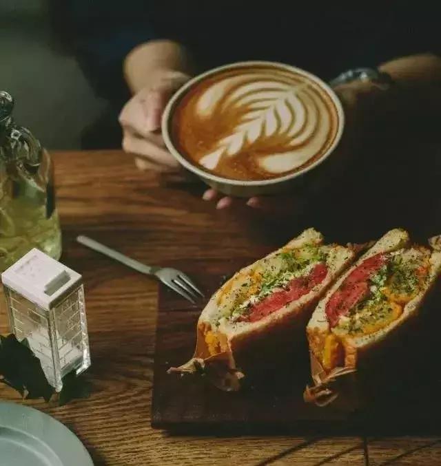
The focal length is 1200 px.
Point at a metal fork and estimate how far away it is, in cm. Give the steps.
Position in the image: (159, 272)
Edge pixels: (76, 238), (203, 294)
Span in pixels = √((203 − 76)² + (294 − 238)²) = 139 px
Real span ≈ 9.6 cm
Depth = focal length × real span / span in pixels = 1200 × 9.6 / 139 = 82.9 cm
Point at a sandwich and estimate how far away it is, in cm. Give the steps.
Position in the image: (265, 310)
Edge pixels: (169, 372), (338, 245)
Span in pixels = √((338 − 169)² + (372 − 245)²) = 211 px
Real span ≈ 13.8 cm
Depth = focal length × real span / span in pixels = 1200 × 13.8 / 211 = 78.5 cm
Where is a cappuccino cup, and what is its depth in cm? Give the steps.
Position in the image: (253, 126)
Edge pixels: (163, 133), (344, 119)
Span in pixels = √((344 − 163)² + (133 − 119)²) = 182 px
Real span ≈ 12.6 cm
Depth = focal length × real span / span in pixels = 1200 × 12.6 / 182 = 83.1 cm
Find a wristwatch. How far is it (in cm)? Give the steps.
Position in the image: (364, 76)
Edge pixels: (331, 80), (391, 78)
Span in pixels = √((391 − 331)² + (80 − 78)²) = 60 px
Real span ≈ 4.8 cm
Depth = focal length × real span / span in pixels = 1200 × 4.8 / 60 = 96.0 cm
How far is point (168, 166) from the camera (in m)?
0.885
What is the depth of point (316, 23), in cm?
102.0
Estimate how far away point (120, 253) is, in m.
0.852
